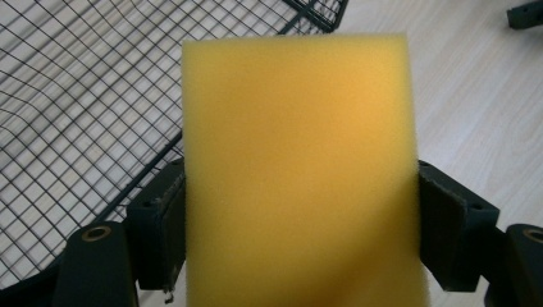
Query: Distance from pixel (x=451, y=229) to the sponge at (x=297, y=173)?
Result: 3.9 cm
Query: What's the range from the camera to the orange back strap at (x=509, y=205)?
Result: I don't see the orange back strap anywhere in the frame.
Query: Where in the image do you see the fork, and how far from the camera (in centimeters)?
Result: I can't see the fork here.
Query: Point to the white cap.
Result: This image doesn't seem to have a white cap in it.
